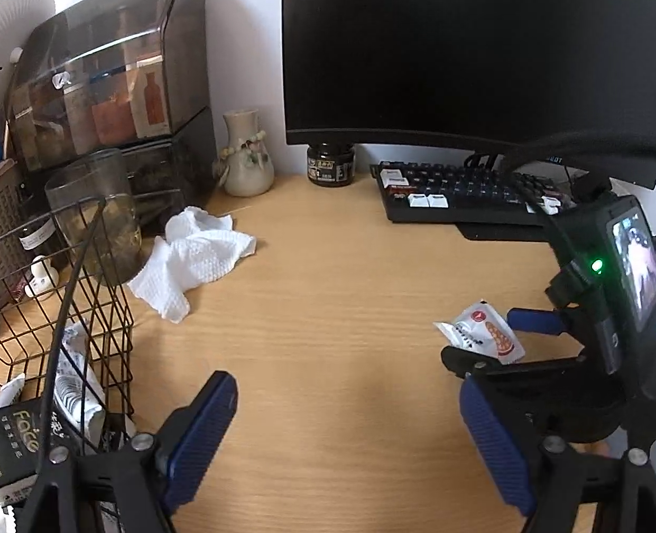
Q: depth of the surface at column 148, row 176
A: 30.0 cm, roughly.
